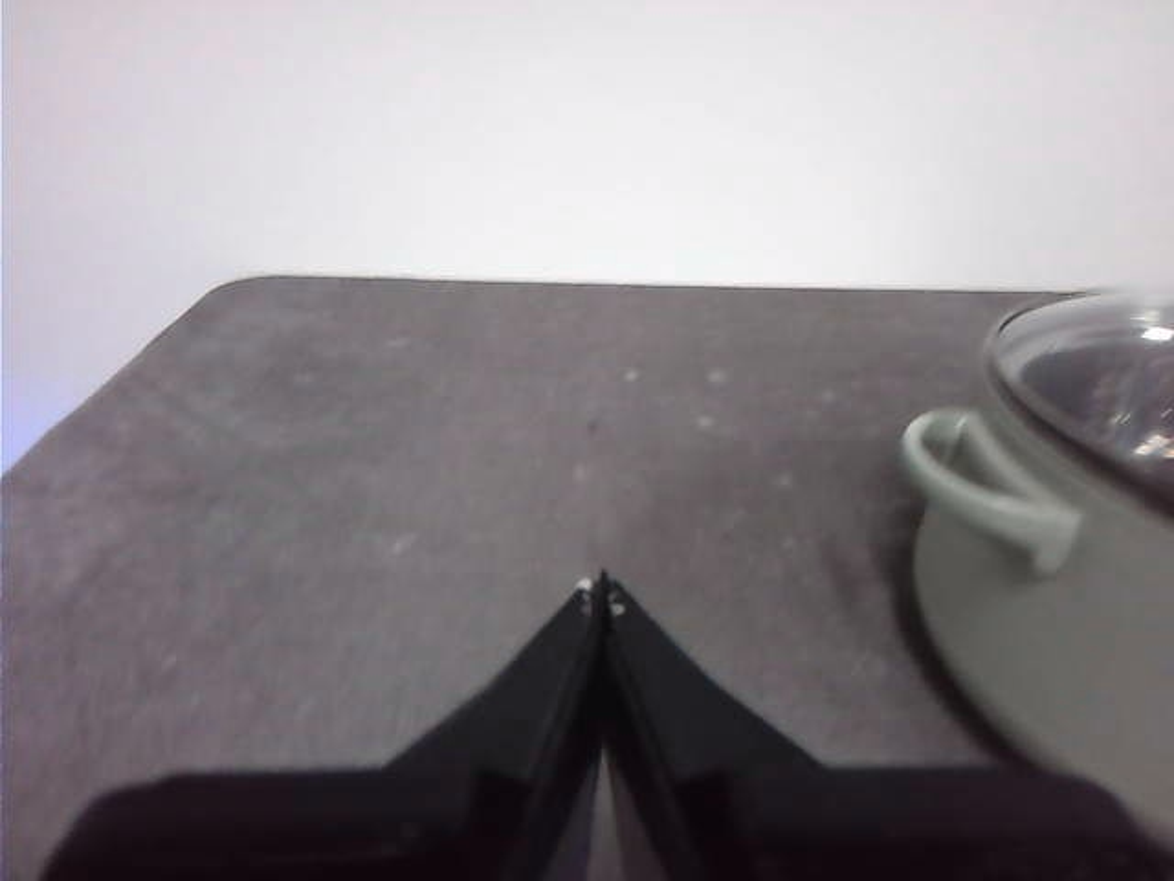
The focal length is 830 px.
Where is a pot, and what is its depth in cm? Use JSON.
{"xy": [1055, 626], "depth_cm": 27.8}
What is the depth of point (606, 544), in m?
0.441
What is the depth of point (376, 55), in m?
0.678
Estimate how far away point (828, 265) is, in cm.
77.1
